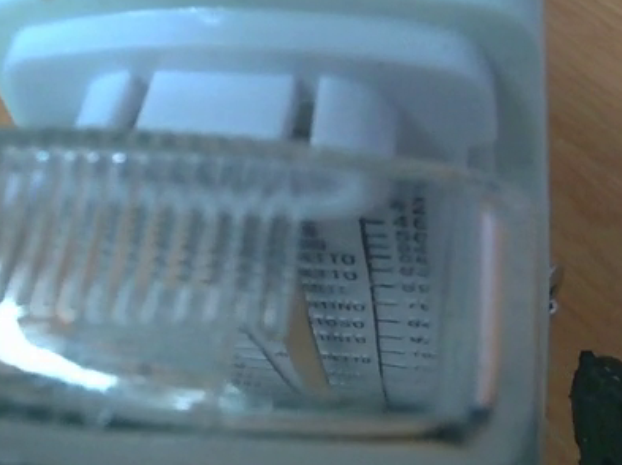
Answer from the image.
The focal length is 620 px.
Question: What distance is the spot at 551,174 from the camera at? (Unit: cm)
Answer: 23.6 cm

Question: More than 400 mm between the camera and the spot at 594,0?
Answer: Nope

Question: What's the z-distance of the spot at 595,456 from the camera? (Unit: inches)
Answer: 3.4 in

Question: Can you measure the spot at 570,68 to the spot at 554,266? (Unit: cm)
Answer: 8.8 cm

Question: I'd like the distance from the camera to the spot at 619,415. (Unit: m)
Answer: 0.077 m

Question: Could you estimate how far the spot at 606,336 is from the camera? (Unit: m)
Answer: 0.212 m

